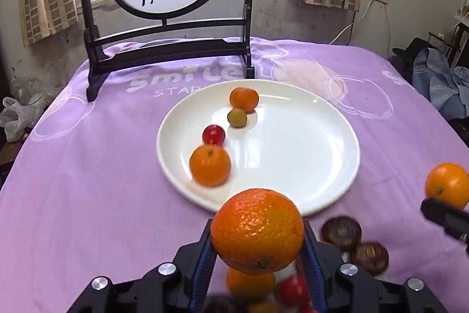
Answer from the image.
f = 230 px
For the cherry tomato at (x=213, y=134) to end up where the white plate at (x=298, y=155) is, the camera-frame move is 11 cm right, 2 cm down and 2 cm forward.
In image terms, the vertical direction the cherry tomato at (x=213, y=134) must move to reach the orange at (x=256, y=230) is down.
The way the olive-green fruit at (x=237, y=117) must go, vertically in the frame, to land at the orange at (x=256, y=230) is down.
Along the camera's depth axis, the orange at (x=256, y=230) relative to the white plate at (x=298, y=155) is closer.
Pushing the orange at (x=256, y=230) to the olive-green fruit at (x=237, y=117) moves it, in depth from the camera, farther
